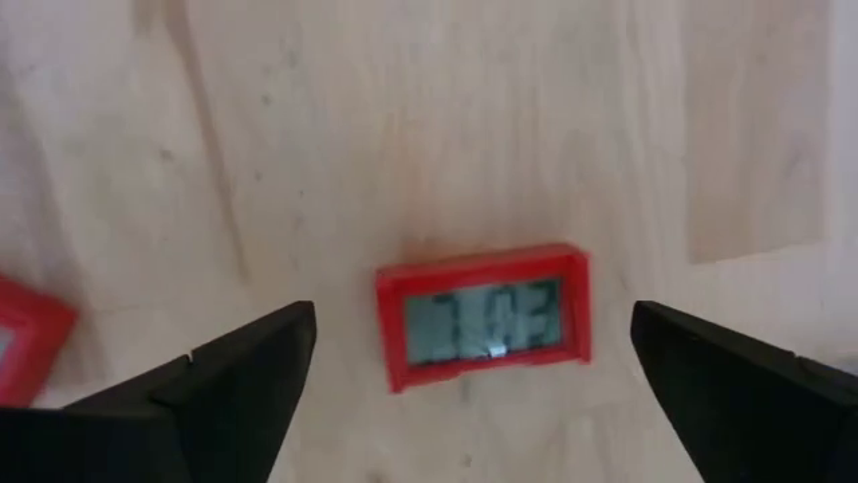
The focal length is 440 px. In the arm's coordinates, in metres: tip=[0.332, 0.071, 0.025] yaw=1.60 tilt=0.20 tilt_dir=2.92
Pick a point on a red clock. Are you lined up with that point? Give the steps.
Red clock: pixel (484, 330)
Going straight down, the gripper lands at: (471, 315)
Gap right in the image ≈ 0.004 m
Gap up in the image ≈ -0.005 m
Image right, in the arm's axes = (cos(yaw), sin(yaw)) = (cos(1.60), sin(1.60)) = (-0.029, 1.000)
Image up, in the arm's axes = (-sin(yaw), cos(yaw)) = (-1.000, -0.029)
Move = gap right × image right + gap up × image up = 0.004 × (-0.029, 1.000) + (-0.005) × (-1.000, -0.029) = (0.005, 0.004) m
Goal = tip + move = (0.332, 0.071) + (0.005, 0.004) = (0.337, 0.075) m
Length of the move = √(0.005² + 0.004²) = 0.006 m
Lined up (within 0.02 m)? 0.006 < 0.02, so yes
